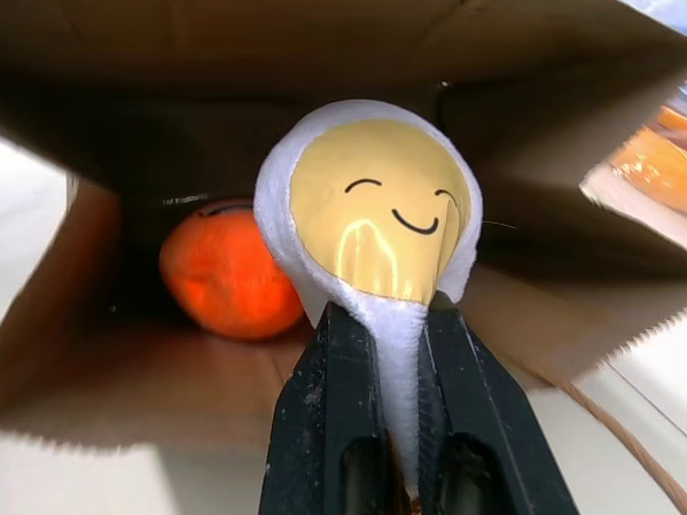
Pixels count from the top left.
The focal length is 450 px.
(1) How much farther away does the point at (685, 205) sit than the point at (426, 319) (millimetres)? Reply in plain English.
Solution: 249 mm.
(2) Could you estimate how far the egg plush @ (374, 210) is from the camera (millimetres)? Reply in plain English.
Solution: The depth is 87 mm.
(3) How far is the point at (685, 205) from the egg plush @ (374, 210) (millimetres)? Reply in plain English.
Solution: My estimate is 339 mm.
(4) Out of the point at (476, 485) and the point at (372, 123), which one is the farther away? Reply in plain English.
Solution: The point at (372, 123).
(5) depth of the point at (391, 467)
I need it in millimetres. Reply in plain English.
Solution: Its depth is about 72 mm.
